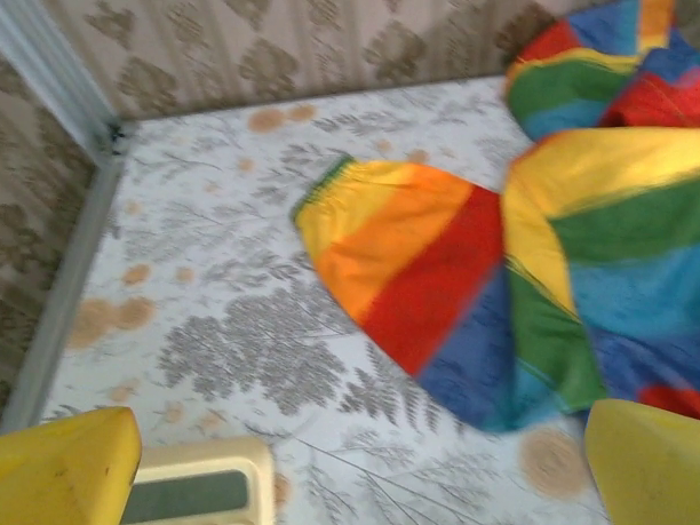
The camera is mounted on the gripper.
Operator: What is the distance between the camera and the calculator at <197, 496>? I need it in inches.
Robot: It's 10.3in away.
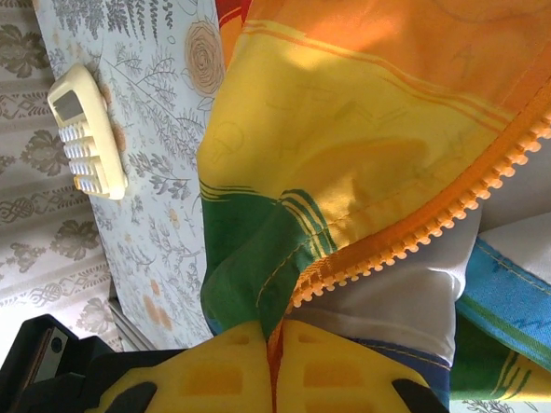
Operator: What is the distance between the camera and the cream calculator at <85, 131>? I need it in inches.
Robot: It's 12.8in away.
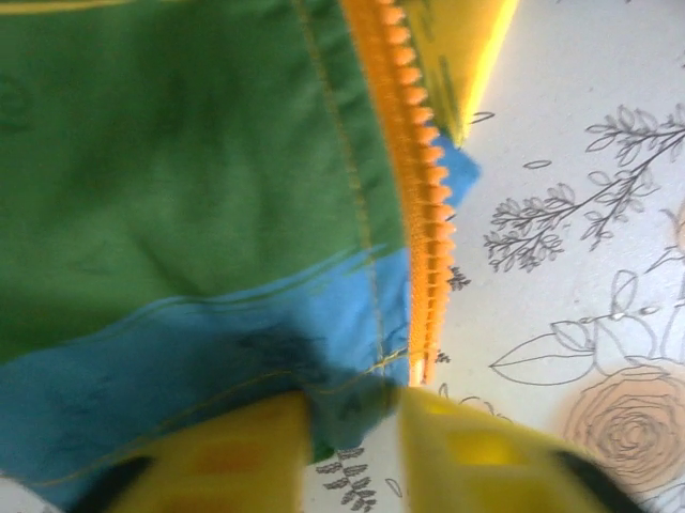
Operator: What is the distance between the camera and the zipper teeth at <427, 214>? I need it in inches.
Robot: It's 3.4in away.
